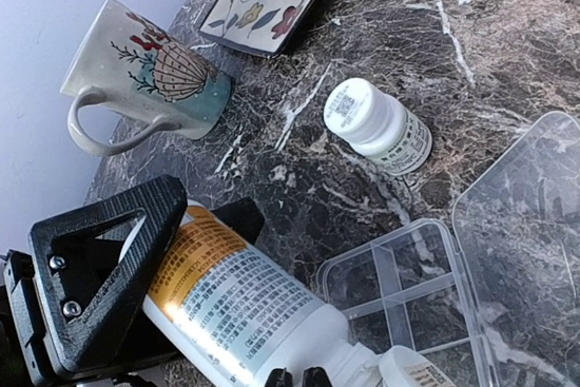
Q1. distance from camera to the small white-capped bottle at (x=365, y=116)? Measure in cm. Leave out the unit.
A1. 13.4

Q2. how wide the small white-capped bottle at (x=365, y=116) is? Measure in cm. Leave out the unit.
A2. 2.7

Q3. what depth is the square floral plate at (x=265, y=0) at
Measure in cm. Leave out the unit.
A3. 31.9

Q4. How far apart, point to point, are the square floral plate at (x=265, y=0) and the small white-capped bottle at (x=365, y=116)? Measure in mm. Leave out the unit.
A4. 253

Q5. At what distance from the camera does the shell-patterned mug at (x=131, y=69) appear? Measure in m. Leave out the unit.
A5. 0.249

